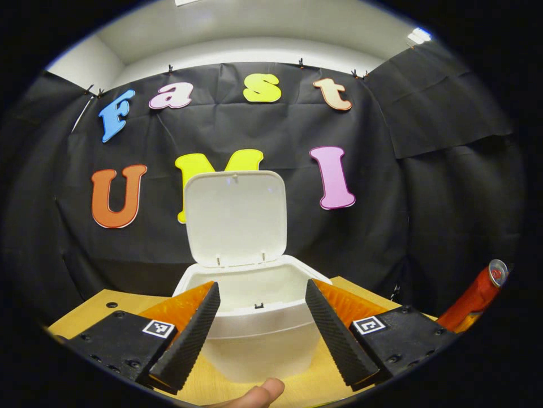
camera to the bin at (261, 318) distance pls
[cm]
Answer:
Approximately 13.9 cm.
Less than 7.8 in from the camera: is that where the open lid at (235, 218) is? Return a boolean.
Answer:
false
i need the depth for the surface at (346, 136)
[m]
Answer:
Roughly 0.733 m from the viewpoint.
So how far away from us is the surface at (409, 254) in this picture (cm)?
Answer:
65.7 cm.
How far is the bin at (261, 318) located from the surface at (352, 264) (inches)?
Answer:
Straight line: 28.1 in.
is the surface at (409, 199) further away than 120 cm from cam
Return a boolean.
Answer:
false
